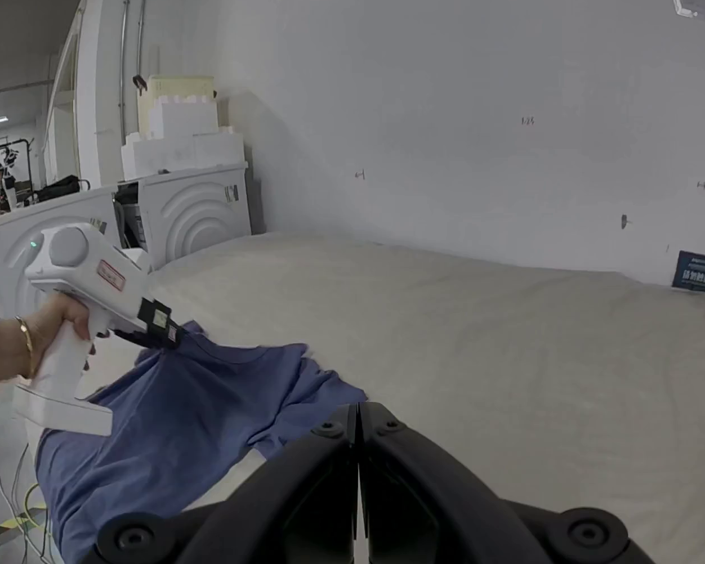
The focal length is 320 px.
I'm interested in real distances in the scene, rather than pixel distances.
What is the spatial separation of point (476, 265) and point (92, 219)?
131.4 centimetres

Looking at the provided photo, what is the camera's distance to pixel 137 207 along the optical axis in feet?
3.440

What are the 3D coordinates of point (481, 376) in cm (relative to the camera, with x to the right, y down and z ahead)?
(20.1, 15.0, 46.1)

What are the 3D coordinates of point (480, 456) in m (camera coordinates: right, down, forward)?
(0.151, 0.211, 0.330)

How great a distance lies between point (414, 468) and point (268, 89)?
1686 millimetres

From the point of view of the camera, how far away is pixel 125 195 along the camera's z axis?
1054 mm

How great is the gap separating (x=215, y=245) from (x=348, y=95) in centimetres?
81.6

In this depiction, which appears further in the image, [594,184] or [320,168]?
[320,168]

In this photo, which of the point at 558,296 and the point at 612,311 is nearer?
the point at 612,311

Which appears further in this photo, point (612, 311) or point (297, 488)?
point (612, 311)

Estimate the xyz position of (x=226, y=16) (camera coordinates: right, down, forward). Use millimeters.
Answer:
(-759, -1531, 1343)

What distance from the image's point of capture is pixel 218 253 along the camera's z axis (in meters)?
1.150

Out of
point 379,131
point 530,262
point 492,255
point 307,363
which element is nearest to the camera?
point 307,363

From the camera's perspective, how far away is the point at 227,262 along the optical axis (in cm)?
104.5

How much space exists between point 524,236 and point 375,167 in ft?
2.005

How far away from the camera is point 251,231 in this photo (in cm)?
169.1

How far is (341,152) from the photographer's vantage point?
1.253 meters

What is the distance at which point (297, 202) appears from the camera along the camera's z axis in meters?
1.486

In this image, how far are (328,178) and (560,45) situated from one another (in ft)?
3.409

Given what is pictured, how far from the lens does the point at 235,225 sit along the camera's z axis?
145.8 centimetres

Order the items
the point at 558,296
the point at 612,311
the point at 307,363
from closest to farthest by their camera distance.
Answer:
the point at 307,363 < the point at 612,311 < the point at 558,296

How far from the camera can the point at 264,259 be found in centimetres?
105.2

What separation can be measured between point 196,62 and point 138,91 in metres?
0.625
